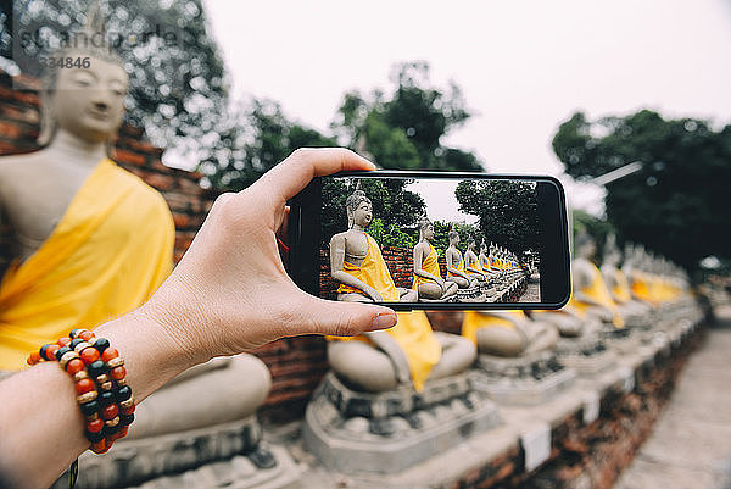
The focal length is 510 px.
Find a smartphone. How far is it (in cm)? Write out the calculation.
Position in the image: (431, 239)
Opposite edges: (290, 234), (568, 244)
Span in pixels = √((568 − 290)² + (244 − 234)²) = 278 px
Real span ≈ 17.0 cm
Distance = focal length × real span / span in pixels = 510 × 17.0 / 278 = 31.2 cm
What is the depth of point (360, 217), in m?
0.308
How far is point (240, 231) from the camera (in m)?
0.259
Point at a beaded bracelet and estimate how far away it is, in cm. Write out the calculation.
Position in the image: (94, 384)
Opposite edges: (70, 333), (121, 437)
Span in pixels = √((121 − 70)² + (437 − 333)²) = 116 px
Real span ≈ 5.2 cm
Distance = focal length × real span / span in pixels = 510 × 5.2 / 116 = 22.9 cm
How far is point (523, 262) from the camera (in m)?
0.318
